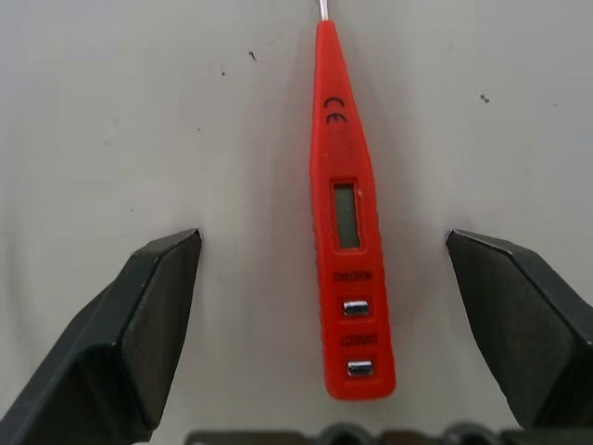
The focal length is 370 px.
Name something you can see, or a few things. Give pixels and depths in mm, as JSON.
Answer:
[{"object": "slim orange screwdriver", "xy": [346, 232], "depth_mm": 92}]

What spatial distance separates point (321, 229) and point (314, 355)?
1.37 inches

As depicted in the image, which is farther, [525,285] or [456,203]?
[456,203]

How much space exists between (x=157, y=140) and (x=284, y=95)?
3.9 centimetres

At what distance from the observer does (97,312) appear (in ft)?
0.207

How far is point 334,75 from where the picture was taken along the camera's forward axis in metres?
0.098

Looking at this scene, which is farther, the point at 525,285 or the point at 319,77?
the point at 319,77

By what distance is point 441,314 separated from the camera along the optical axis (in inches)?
3.93

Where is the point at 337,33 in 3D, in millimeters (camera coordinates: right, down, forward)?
(12, -56, 106)

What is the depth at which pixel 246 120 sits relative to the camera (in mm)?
104

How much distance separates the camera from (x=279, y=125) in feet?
0.340

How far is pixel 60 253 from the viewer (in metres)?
0.103

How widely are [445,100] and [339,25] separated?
1.50 inches

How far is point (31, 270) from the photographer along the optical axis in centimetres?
10.2

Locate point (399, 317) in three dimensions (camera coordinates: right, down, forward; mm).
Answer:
(28, 25, 100)

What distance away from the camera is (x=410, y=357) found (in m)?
0.098
